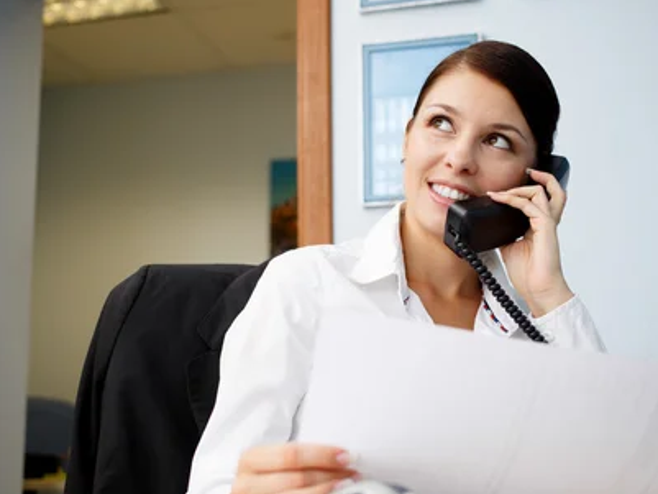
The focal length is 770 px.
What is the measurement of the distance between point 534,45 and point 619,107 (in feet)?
0.84

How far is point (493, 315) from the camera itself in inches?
49.1

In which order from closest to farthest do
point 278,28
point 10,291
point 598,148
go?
point 598,148 < point 10,291 < point 278,28

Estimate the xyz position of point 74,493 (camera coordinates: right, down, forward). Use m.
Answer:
(-0.33, 0.32, 1.00)

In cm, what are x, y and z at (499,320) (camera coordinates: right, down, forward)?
(27, 12, 123)

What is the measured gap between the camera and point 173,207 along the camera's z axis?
4625 millimetres

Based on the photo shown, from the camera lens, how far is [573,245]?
179 centimetres

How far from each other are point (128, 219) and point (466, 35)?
316cm

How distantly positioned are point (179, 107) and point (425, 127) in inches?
143

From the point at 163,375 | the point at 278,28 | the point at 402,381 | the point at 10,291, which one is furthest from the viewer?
the point at 278,28

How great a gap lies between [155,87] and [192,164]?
0.55 m

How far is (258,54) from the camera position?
4.42 m

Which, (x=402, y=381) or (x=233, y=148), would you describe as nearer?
(x=402, y=381)

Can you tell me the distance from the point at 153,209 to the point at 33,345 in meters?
1.08

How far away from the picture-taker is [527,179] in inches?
50.9

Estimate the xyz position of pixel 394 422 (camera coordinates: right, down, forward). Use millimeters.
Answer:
(47, 126, 548)

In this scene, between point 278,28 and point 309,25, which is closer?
point 309,25

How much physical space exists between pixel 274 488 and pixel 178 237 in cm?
406

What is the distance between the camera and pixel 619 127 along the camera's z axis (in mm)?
1803

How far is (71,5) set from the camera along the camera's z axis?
12.8 ft

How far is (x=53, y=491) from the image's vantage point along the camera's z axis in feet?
9.55

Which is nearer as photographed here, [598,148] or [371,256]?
[371,256]

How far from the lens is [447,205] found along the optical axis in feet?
4.01
